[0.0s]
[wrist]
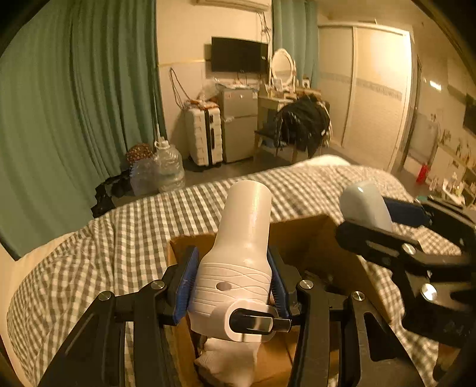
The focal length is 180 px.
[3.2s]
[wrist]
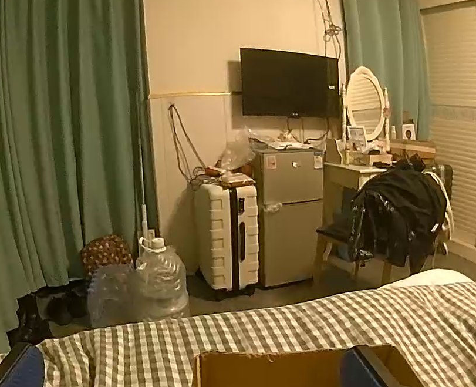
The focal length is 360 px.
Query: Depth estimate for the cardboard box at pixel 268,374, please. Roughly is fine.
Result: 313 millimeters
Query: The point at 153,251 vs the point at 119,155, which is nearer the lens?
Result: the point at 153,251
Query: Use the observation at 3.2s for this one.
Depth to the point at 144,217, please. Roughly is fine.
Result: 2178 millimeters
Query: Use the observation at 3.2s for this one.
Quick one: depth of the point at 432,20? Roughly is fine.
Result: 2479 millimeters
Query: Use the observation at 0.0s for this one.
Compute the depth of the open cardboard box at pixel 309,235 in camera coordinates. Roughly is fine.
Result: 250 millimeters
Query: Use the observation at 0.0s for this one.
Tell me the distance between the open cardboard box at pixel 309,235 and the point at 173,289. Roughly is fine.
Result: 228 millimeters
